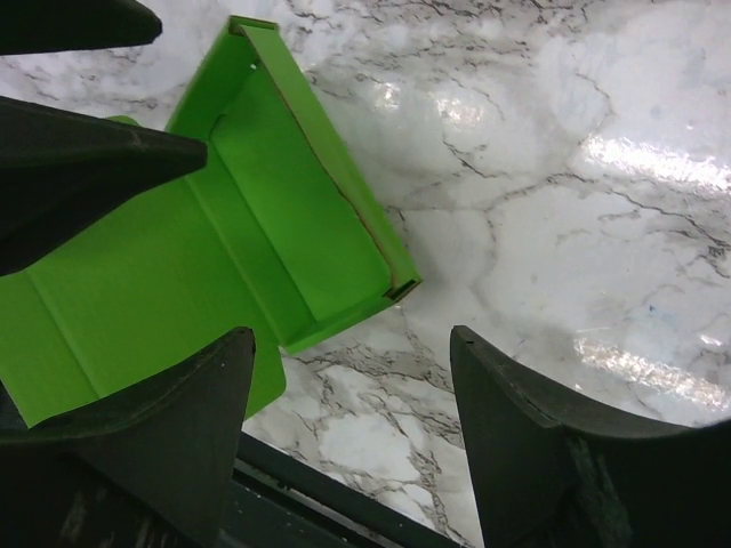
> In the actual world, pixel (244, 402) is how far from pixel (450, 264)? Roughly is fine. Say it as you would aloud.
twelve centimetres
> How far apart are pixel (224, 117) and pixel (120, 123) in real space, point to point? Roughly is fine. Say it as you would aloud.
eleven centimetres
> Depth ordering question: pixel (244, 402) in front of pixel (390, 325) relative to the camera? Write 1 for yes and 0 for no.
1
